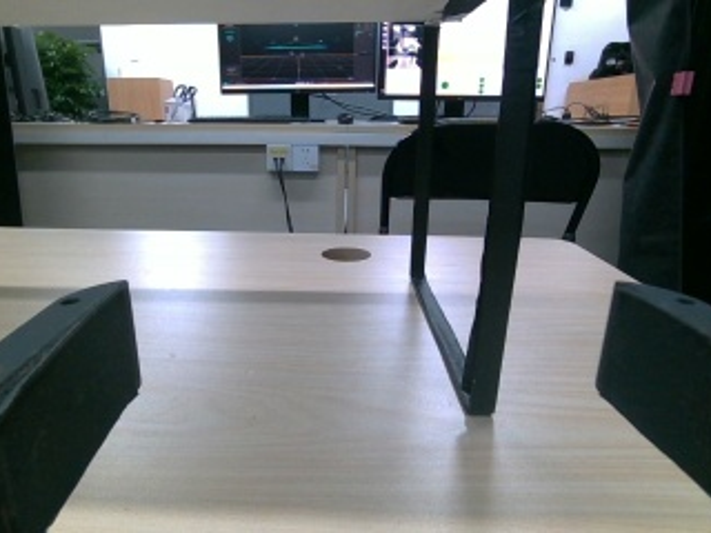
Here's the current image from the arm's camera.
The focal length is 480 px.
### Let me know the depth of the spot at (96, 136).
Close to 150.4cm.

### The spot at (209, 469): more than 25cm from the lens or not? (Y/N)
N.

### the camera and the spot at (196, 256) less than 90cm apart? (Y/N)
Y.

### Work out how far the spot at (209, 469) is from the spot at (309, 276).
It comes to 25.3cm.

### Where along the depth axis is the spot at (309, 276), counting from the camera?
43.8cm from the camera.

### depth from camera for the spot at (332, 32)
That's 173.6cm.

